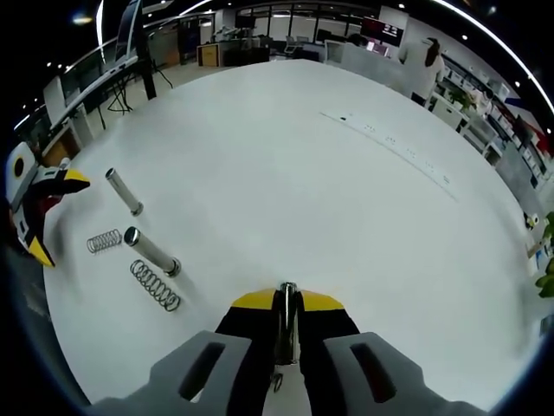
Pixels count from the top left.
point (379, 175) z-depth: 20.7 cm
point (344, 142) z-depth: 24.0 cm
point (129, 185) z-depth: 16.9 cm
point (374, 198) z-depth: 18.4 cm
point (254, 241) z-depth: 14.6 cm
